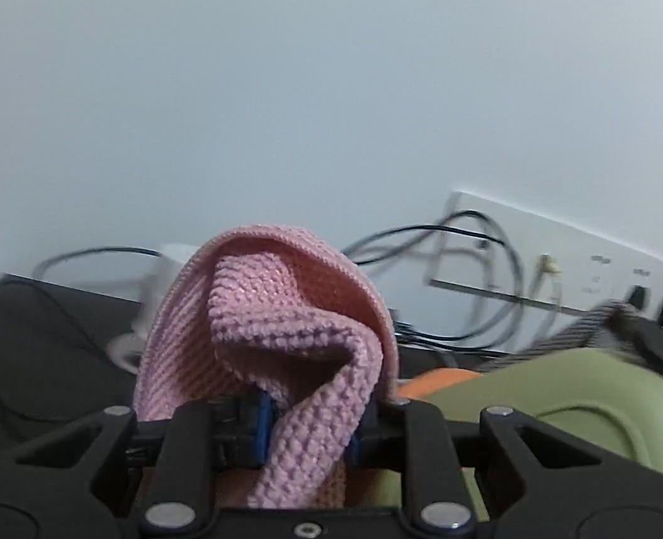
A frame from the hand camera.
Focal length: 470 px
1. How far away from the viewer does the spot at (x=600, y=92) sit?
The camera is 44.1 centimeters from the spot at (x=600, y=92).
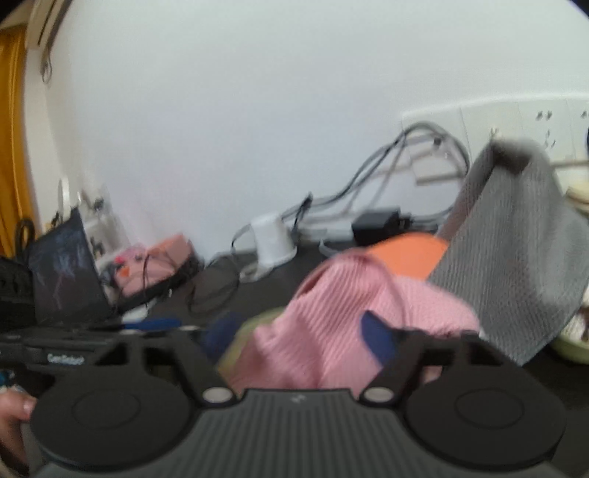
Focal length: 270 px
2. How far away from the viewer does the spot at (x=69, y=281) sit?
The camera is 47.8 centimeters from the spot at (x=69, y=281).
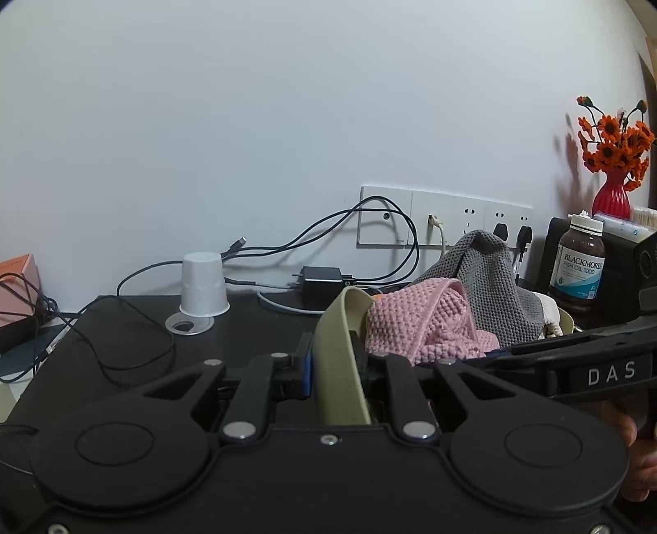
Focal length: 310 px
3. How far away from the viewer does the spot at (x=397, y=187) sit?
The camera is 48.2 centimeters from the spot at (x=397, y=187).
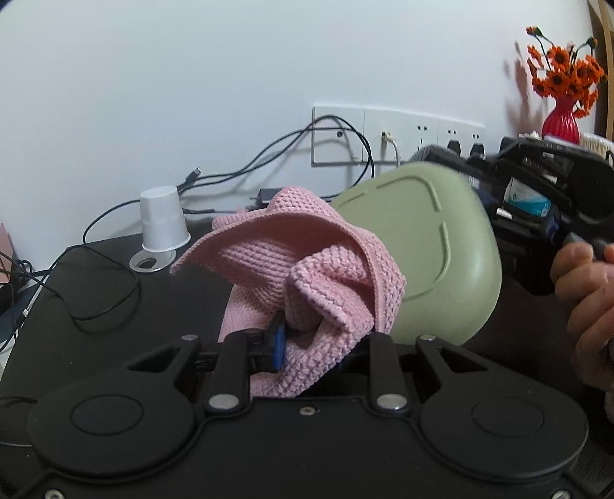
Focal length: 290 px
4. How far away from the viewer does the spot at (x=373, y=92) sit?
The camera is 42.4 centimeters from the spot at (x=373, y=92).
